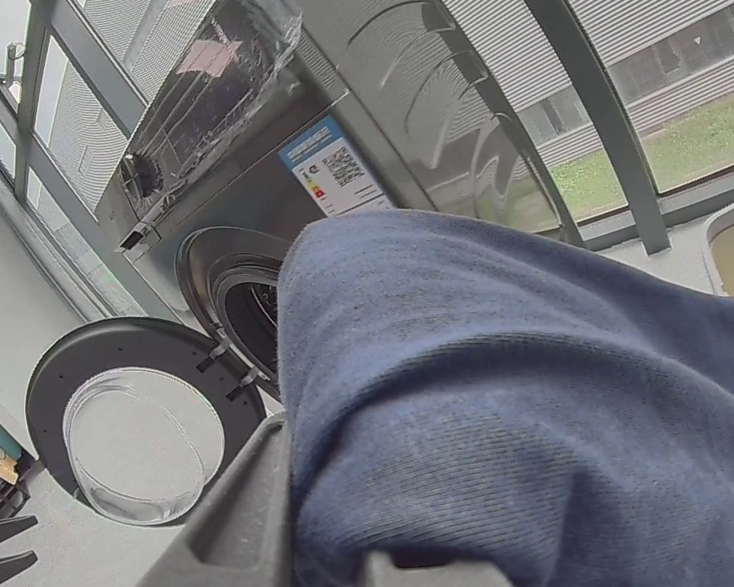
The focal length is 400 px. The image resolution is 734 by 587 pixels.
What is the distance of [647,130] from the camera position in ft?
2.655

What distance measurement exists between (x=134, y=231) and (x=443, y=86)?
48.2 cm

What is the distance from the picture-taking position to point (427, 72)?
37.0cm

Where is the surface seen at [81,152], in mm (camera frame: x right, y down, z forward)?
(-1748, -808, 1933)

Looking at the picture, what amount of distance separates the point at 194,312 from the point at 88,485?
381 mm

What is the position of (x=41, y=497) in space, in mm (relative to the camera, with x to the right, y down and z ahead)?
(-2175, 1575, 2134)

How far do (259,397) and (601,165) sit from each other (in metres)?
0.942

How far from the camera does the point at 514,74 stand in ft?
2.671

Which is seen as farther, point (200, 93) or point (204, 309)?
point (204, 309)

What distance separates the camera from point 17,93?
1749 mm

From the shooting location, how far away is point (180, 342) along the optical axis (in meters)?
0.632

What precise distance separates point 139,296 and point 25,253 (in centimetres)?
178.4

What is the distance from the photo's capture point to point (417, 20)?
0.389 meters

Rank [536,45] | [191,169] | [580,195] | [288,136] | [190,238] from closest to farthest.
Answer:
[288,136] → [191,169] → [190,238] → [536,45] → [580,195]

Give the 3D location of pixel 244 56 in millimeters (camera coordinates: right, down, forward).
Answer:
(-88, -171, 245)

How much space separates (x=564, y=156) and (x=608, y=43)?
0.293 m

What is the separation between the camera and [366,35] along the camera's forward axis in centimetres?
30.5

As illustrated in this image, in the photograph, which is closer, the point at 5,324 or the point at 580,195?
the point at 580,195

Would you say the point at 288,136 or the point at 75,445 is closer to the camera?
the point at 288,136

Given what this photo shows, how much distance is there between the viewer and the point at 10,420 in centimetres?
231.5

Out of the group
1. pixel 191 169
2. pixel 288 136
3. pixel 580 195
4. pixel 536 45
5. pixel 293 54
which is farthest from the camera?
pixel 580 195

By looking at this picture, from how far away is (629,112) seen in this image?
31.42 inches

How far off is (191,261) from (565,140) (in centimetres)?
88.5
